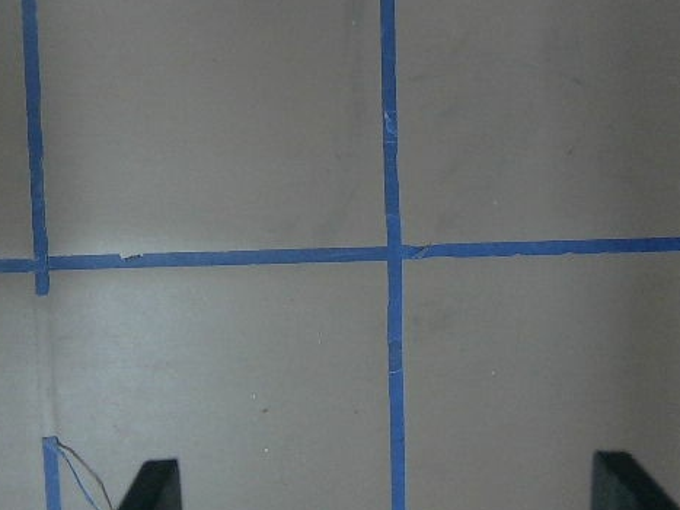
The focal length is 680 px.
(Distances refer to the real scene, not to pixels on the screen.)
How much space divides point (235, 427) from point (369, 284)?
0.139m

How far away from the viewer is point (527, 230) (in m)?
0.474

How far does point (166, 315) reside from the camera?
475 millimetres

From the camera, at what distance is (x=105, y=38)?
1.483ft

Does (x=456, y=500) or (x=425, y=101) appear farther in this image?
(x=456, y=500)

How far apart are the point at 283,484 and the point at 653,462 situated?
266 millimetres

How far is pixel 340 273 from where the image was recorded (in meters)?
0.474

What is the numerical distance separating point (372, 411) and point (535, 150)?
0.216 m

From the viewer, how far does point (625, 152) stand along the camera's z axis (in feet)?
1.538

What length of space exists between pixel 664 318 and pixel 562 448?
11.7 cm

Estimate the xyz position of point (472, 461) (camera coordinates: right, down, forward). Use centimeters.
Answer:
(9.5, 14.7, 49.2)

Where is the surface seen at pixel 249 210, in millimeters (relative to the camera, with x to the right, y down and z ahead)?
(-63, -31, 468)

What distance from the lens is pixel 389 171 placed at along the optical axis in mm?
467

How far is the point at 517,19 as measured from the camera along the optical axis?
45.7 centimetres

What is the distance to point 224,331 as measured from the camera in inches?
18.80

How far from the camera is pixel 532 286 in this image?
1.570 ft

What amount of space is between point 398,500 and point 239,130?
286 millimetres

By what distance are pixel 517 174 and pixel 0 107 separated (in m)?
0.358

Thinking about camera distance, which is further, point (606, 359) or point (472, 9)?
point (606, 359)

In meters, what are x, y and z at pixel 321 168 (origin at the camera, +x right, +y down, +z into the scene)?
(-0.013, -0.060, 0.465)
